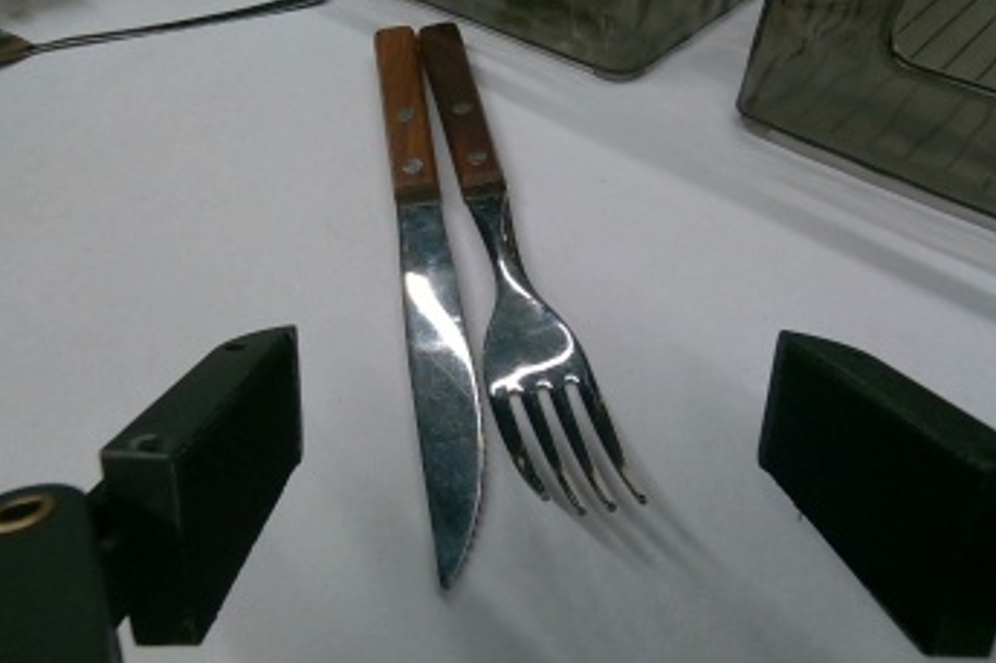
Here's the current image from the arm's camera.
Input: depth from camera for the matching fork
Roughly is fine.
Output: about 146 millimeters
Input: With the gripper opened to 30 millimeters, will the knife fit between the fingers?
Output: yes
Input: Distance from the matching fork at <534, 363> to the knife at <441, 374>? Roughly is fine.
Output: about 22 millimeters
